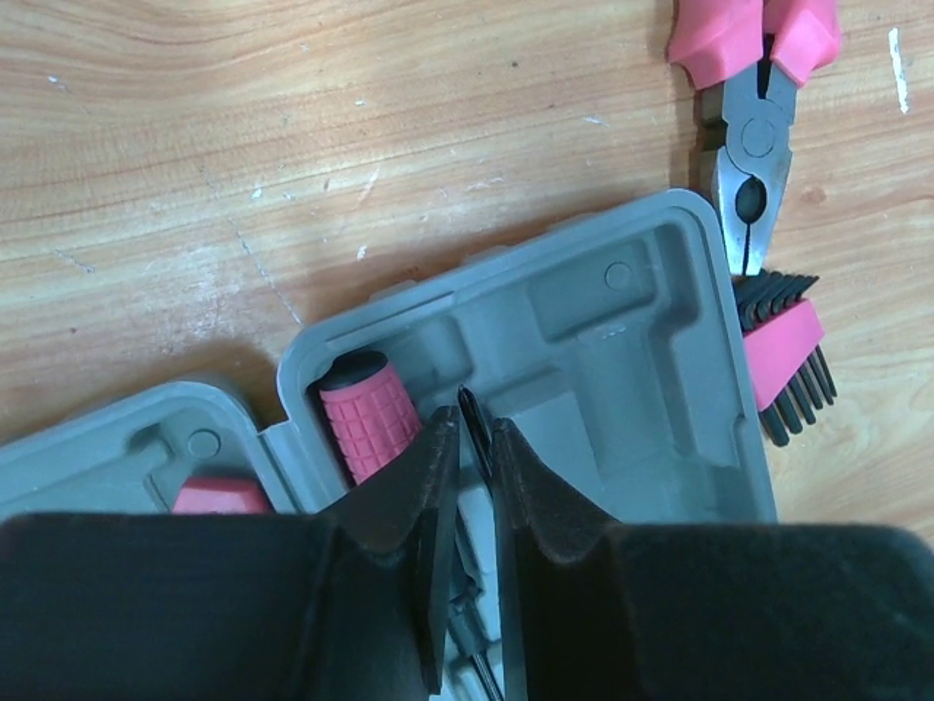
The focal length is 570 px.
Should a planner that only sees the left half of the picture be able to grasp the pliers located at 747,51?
No
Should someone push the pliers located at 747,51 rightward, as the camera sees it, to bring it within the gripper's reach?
No
